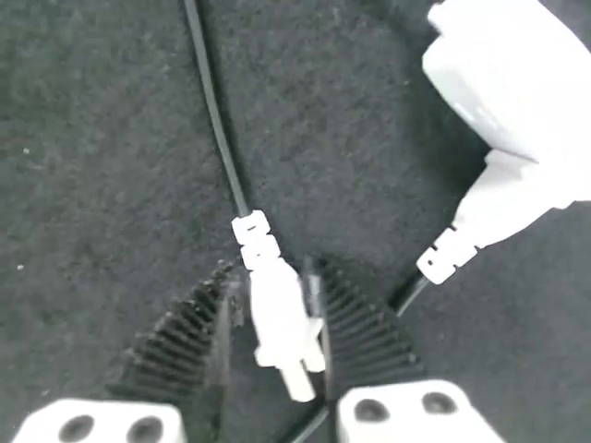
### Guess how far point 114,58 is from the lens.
9.9 centimeters

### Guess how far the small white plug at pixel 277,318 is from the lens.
11.1 centimeters

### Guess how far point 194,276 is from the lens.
11.7 centimeters

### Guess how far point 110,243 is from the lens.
11.1 centimeters

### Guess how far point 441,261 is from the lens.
11.7 centimeters

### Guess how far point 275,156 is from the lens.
11.1 centimeters

